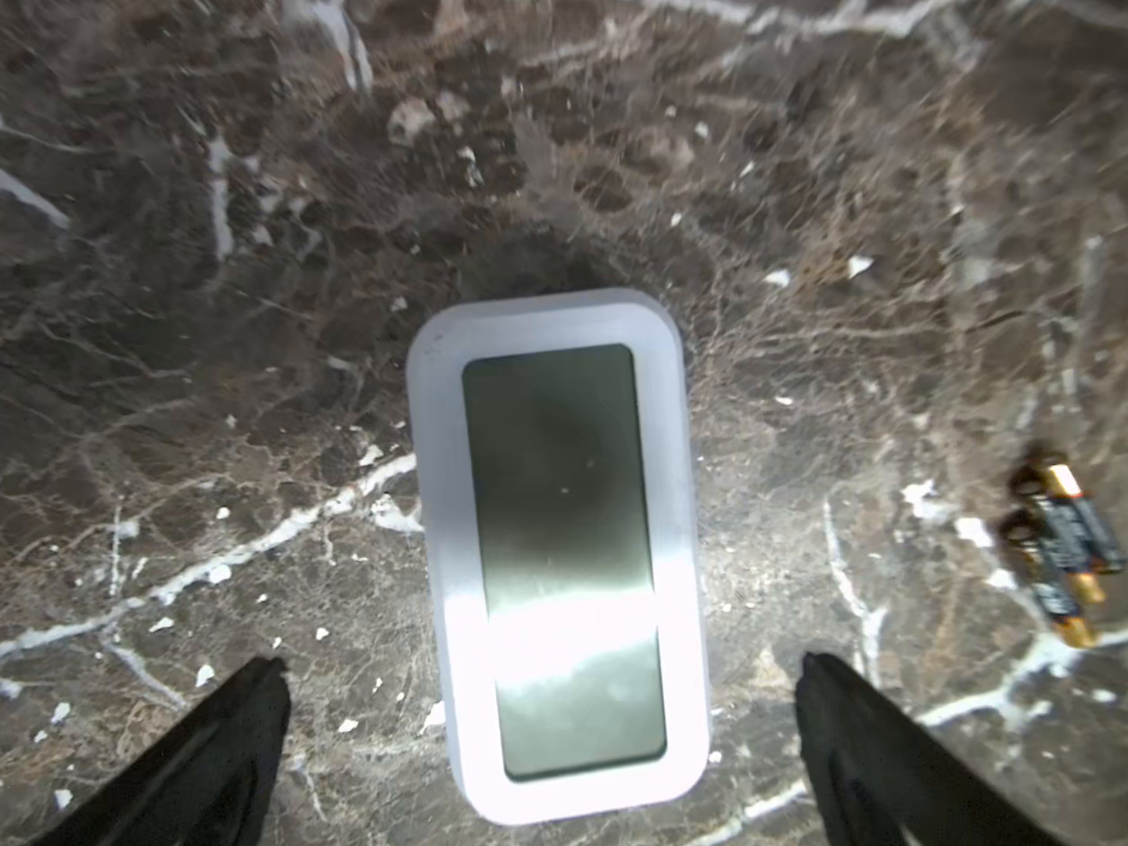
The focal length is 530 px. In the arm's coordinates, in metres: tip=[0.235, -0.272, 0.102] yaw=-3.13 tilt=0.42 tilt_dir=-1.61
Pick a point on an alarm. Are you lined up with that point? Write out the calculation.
Alarm: pixel (559, 558)
Where the gripper would land: (528, 570)
Offset right in the picture ≈ 0.008 m
Offset up in the picture ≈ 0.003 m
Picture right, in the arm's axes = (cos(yaw), sin(yaw)) = (cos(-3.13), sin(-3.13)) = (-1.000, -0.012)
Picture up, in the arm's axes = (-sin(yaw), cos(yaw)) = (0.012, -1.000)
Move = offset right · picture right + offset up · picture up = 0.008 · (-1.000, -0.012) + 0.003 · (0.012, -1.000) = (-0.008, -0.003) m
Target = tip + move = (0.235, -0.272) + (-0.008, -0.003) = (0.227, -0.275) m
Distance to move = √((-0.008)² + (-0.003)²) = 0.009 m
Lined up (within 0.02 m)? 0.009 < 0.02, so yes
